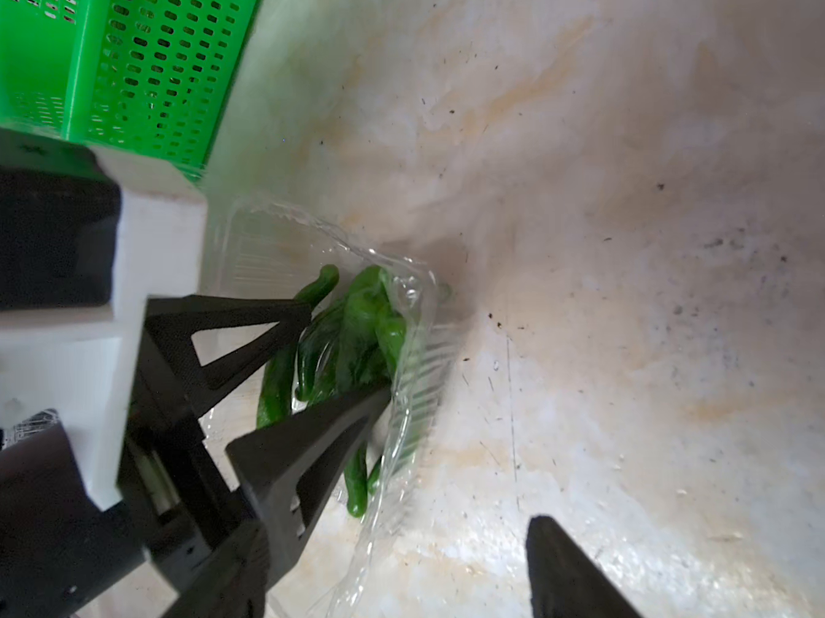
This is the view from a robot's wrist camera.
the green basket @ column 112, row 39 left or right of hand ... left
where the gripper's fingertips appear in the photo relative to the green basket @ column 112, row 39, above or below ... below
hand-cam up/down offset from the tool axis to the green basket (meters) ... up by 0.115
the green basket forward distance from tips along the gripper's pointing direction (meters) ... 0.190
